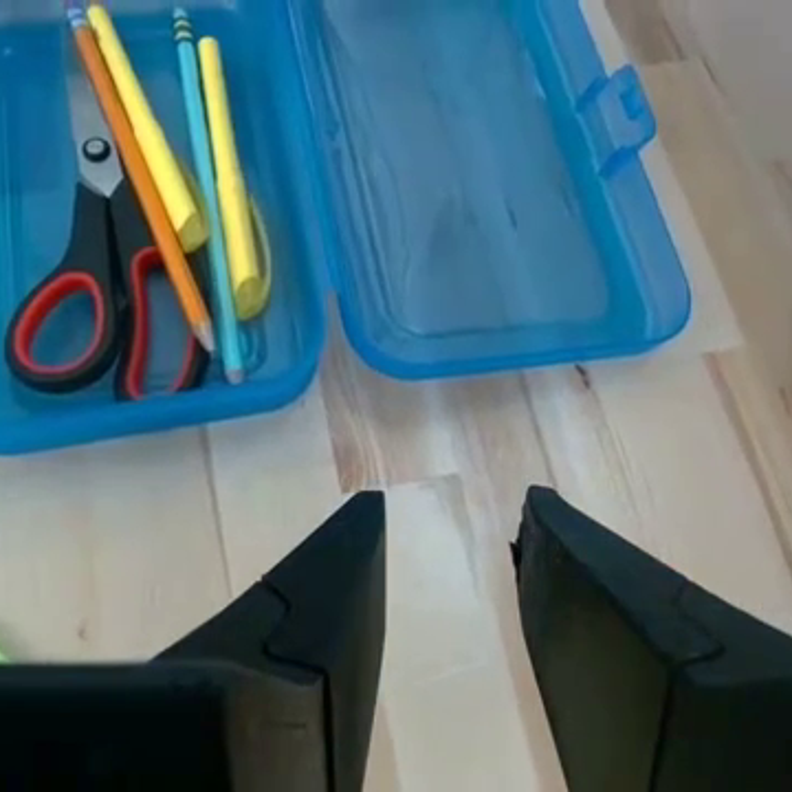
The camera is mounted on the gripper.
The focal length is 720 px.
Operator: Nudging the pen at pixel (227, 320) sideways with fingers on its right side in the camera's view: away from the gripper or toward the gripper?
Robot: away from the gripper
Operator: In standard pixel coordinates, does the pen at pixel (227, 320) have a smaller x-coordinate than the red-handled scissors at pixel (108, 265)?
Robot: no
Operator: Imagine showing someone this image flipped left-to-right; which object would they see farther left, the pencil at pixel (135, 163) or the lid at pixel (504, 267)?
Robot: the lid
